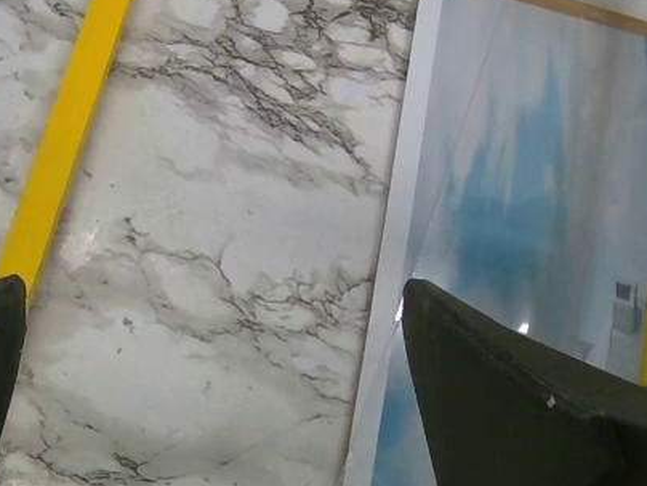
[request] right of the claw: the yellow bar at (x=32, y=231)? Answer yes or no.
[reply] No
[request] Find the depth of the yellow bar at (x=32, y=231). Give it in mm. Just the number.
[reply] 320
